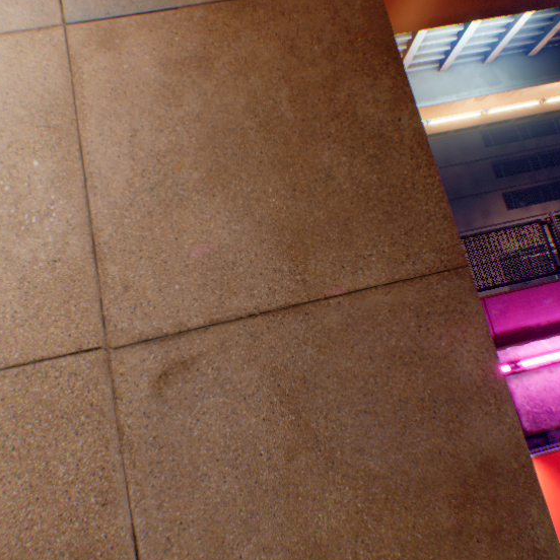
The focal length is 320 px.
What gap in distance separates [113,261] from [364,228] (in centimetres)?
106

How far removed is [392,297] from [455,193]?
31.8 m

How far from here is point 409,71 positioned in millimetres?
11717

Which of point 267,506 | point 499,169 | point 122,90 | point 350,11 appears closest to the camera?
point 267,506

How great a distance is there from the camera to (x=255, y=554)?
1.19 m

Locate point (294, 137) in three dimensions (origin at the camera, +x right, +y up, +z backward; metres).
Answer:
(0.07, 0.64, -1.44)

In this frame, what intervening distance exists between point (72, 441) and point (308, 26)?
2.05 m

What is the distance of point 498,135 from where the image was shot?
3031 cm

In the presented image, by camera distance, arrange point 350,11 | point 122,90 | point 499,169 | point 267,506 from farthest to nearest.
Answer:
point 499,169, point 350,11, point 122,90, point 267,506

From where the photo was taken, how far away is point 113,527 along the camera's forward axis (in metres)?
1.18

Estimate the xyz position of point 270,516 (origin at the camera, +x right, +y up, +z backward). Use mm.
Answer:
(-36, -867, -1208)

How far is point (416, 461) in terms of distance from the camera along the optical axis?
126 centimetres

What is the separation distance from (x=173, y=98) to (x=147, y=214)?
55cm

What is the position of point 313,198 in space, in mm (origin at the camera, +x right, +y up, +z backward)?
(147, 355, -1398)

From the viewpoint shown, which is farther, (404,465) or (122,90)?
(122,90)

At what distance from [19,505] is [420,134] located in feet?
7.13

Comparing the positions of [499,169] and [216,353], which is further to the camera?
[499,169]

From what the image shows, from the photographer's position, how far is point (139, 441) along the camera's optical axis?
1226 mm

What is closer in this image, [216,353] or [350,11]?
[216,353]

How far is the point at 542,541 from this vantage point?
4.06 ft

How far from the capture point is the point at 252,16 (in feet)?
4.99

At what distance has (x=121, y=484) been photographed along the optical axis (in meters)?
1.20

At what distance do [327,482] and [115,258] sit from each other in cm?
121
